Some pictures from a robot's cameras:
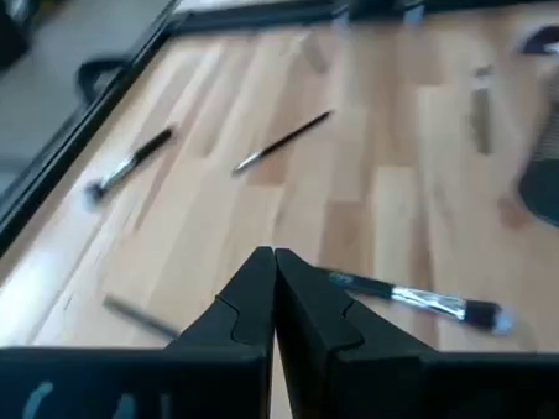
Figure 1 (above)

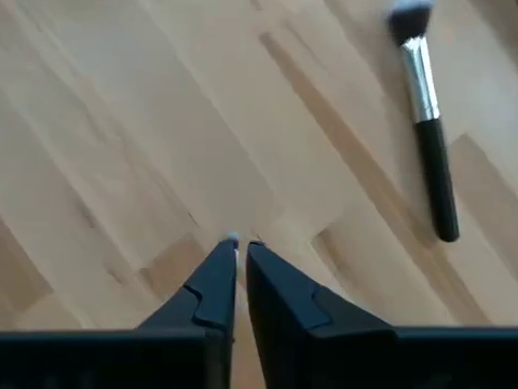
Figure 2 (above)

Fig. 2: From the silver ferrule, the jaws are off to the left as seen in the photo.
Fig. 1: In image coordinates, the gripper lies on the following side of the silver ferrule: left.
